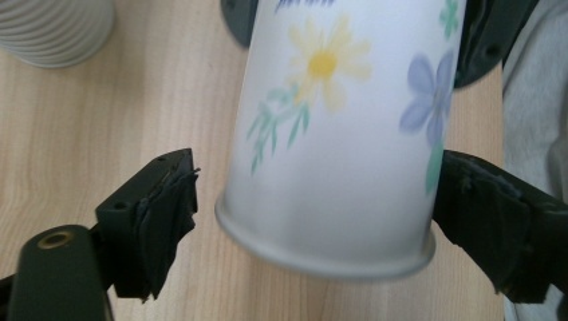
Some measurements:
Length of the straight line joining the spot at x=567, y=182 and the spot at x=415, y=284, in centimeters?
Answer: 11.9 centimeters.
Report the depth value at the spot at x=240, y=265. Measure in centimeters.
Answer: 17.7 centimeters.
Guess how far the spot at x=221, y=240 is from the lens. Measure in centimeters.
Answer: 17.8 centimeters.
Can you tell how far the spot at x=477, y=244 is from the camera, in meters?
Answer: 0.077 meters.
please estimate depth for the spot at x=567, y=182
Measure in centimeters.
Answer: 18.8 centimeters.
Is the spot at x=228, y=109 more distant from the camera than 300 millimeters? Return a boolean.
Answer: False
